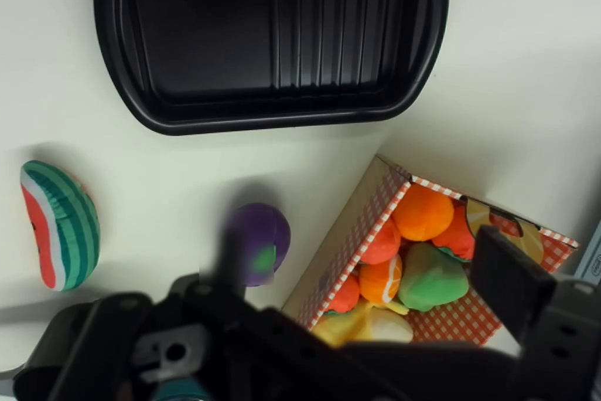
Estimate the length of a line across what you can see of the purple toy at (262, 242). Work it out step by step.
Physical size: about 6.8 cm
Edges: (252, 203), (272, 275)
Size in pixels = sqrt((272 - 252)^2 + (275 - 203)^2) = 75 px
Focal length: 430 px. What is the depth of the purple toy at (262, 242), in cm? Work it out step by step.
Distance from the camera = focal length * physical size / size in pixels = 430 * 6.8 / 75 = 39.0 cm
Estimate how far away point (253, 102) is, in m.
0.370
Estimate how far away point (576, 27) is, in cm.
37.3
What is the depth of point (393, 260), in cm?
42.7
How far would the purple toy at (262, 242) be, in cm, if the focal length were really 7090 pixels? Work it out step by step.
Distance from the camera = focal length * physical size / size in pixels = 7090 * 6.8 / 75 = 642.8 cm
